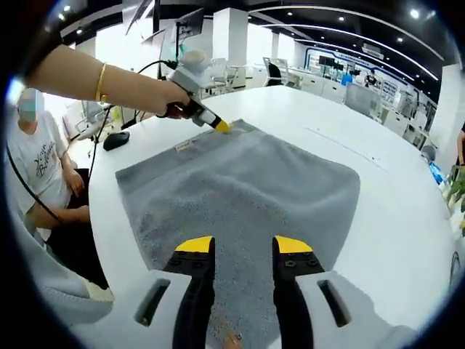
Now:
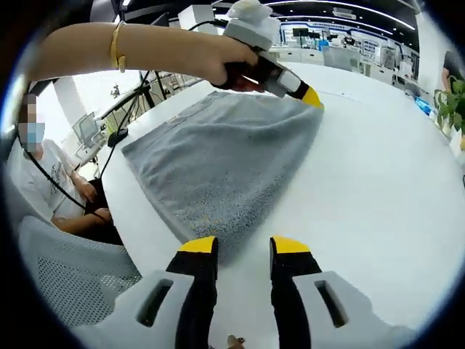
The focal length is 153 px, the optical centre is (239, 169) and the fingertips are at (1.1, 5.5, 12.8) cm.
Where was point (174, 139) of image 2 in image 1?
[183, 189]
